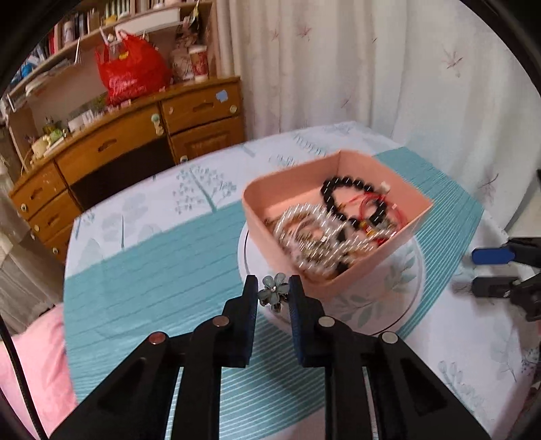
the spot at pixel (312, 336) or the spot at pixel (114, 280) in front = The spot at pixel (312, 336).
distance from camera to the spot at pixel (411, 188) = 19.3 cm.
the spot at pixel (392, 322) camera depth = 14.7 cm.
